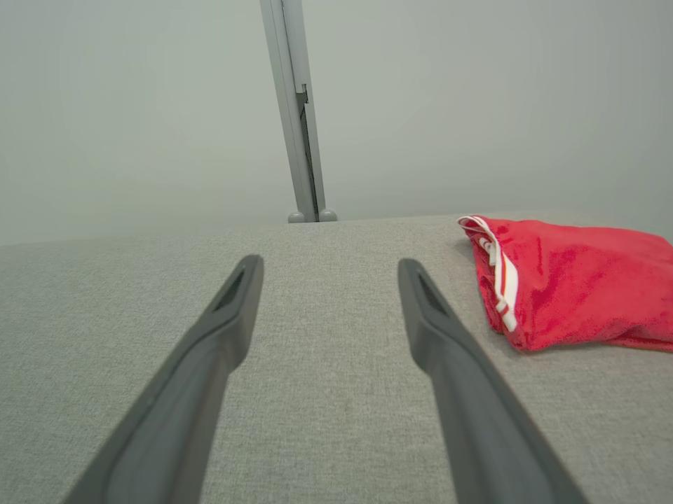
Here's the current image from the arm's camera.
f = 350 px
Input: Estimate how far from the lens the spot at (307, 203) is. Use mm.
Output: 738
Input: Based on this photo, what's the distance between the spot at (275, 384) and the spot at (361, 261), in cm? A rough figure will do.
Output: 16
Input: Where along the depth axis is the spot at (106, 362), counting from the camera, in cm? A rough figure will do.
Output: 27
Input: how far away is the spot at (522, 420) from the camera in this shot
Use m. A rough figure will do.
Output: 0.06
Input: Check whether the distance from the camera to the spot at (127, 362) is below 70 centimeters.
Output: yes
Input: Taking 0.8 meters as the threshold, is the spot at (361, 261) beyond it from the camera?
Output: no
